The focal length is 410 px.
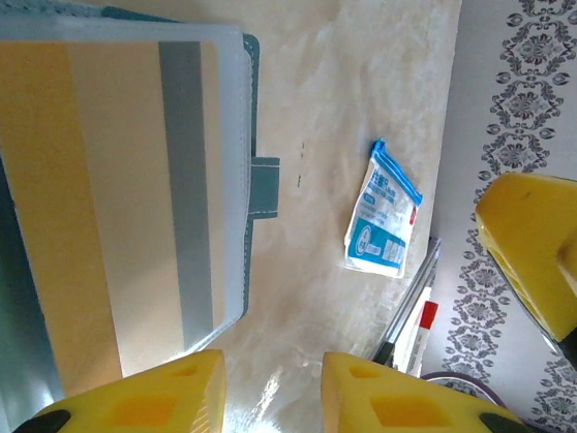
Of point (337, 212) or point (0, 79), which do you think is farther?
point (337, 212)

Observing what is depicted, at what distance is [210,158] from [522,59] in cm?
47.0

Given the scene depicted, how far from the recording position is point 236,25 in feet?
0.431

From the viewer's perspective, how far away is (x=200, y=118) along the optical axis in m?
0.103

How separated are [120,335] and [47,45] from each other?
0.211 ft

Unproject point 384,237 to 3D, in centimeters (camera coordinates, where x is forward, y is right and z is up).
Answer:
(31.5, 7.3, -1.6)

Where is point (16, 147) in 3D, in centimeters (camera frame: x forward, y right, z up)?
(6.7, -4.6, 1.2)

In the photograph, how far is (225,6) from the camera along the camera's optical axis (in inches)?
4.95

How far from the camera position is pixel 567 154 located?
470 mm

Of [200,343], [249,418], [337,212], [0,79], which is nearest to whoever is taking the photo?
[0,79]

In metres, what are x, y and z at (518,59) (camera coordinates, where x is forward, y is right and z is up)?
(0.457, 0.253, 0.173)

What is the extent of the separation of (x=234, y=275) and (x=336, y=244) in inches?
4.87

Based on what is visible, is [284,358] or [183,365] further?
[284,358]

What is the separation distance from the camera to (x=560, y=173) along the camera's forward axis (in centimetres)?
48.0

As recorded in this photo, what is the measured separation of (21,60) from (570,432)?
0.784 meters

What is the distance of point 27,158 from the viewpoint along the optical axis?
0.069 metres

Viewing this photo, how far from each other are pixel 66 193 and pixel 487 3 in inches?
20.08

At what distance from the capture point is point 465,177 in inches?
20.95

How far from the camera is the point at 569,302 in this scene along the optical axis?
5.43 inches

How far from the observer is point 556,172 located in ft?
1.581

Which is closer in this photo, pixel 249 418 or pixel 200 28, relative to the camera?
pixel 200 28

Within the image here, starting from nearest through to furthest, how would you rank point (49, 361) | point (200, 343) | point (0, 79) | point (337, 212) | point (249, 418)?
point (0, 79)
point (49, 361)
point (200, 343)
point (249, 418)
point (337, 212)

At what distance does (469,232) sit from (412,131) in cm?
27.3
